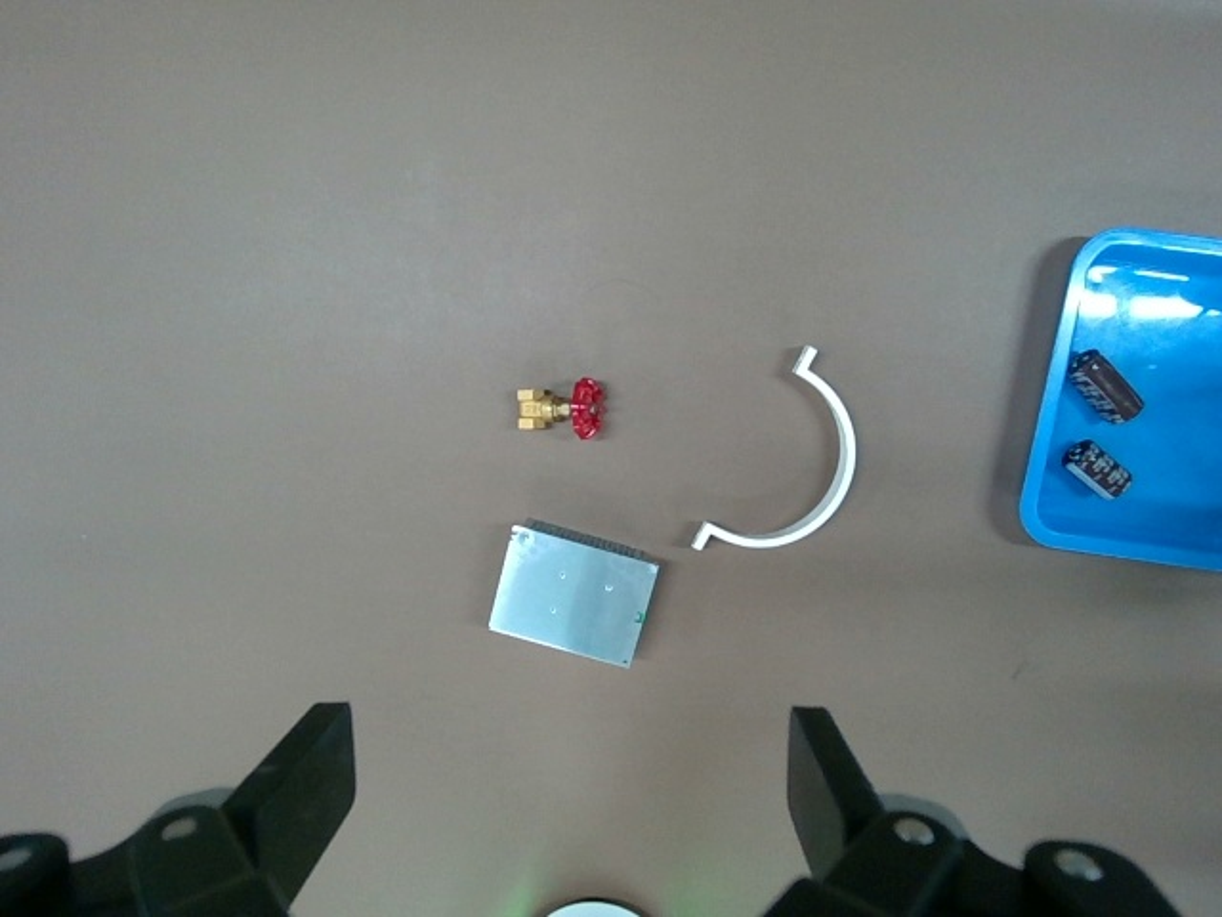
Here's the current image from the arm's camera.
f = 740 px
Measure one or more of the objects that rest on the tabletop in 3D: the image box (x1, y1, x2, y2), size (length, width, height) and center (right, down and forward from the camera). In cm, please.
- white curved handle: [691, 346, 857, 550], [19.3, 9.3, 2.5], [15.8, 1.1, 63.9] cm

